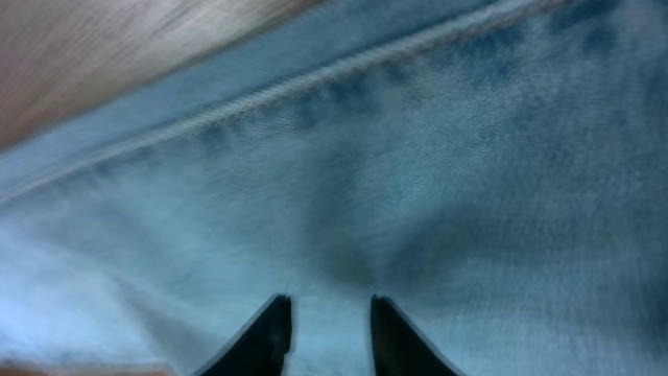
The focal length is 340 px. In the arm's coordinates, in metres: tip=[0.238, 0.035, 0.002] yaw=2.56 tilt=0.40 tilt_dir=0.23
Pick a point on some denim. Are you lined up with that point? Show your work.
Denim: pixel (407, 153)
Where the gripper would land: (344, 266)
Gap right in the picture ≈ 0.013 m
Gap up in the picture ≈ 0.046 m
Picture right, in the arm's axes = (cos(yaw), sin(yaw)) = (cos(2.56), sin(2.56)) = (-0.836, 0.549)
Picture up, in the arm's axes = (-sin(yaw), cos(yaw)) = (-0.549, -0.836)
Move = gap right × picture right + gap up × picture up = 0.013 × (-0.836, 0.549) + 0.046 × (-0.549, -0.836) = (-0.036, -0.031) m
Target = tip + move = (0.238, 0.035) + (-0.036, -0.031) = (0.202, 0.004) m
Length of the move = √((-0.036)² + (-0.031)²) = 0.048 m
Lined up (within 0.02 m)? 0.048 ≥ 0.02, so no
